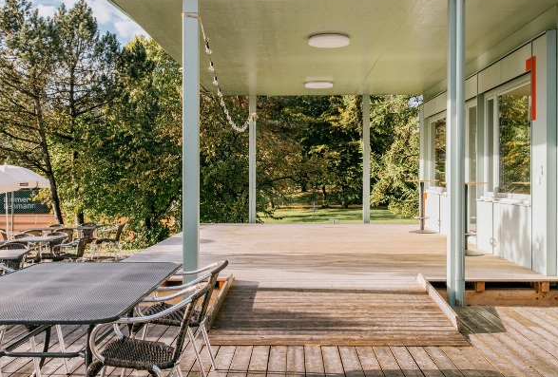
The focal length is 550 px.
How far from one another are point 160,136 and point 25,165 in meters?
5.71

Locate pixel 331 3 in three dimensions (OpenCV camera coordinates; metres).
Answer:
(0.54, -1.90, 5.49)

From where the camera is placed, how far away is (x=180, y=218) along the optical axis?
16564 millimetres

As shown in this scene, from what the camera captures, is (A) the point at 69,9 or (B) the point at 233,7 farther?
(A) the point at 69,9

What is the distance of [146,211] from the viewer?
52.4 feet

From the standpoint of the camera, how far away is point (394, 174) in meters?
22.5

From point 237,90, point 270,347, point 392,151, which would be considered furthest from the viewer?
point 392,151

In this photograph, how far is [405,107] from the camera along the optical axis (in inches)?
926

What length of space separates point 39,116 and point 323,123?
1208 centimetres

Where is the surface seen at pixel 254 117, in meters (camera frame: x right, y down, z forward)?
(-0.49, -1.46, 11.04)

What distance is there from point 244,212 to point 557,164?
11276 mm

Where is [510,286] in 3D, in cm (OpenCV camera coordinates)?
(242, 102, 564)

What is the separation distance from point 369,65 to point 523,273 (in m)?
4.24

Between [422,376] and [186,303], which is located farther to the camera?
[422,376]

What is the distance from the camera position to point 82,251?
25.2 feet

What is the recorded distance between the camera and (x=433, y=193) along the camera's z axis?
33.9 ft

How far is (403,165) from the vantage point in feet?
73.3

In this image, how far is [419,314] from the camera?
16.1 feet

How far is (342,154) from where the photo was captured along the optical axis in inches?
974

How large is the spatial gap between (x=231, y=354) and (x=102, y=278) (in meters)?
1.22

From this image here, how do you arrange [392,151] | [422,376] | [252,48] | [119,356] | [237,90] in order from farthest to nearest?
[392,151] → [237,90] → [252,48] → [422,376] → [119,356]

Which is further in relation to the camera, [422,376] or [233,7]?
[233,7]

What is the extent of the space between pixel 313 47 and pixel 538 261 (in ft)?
12.8
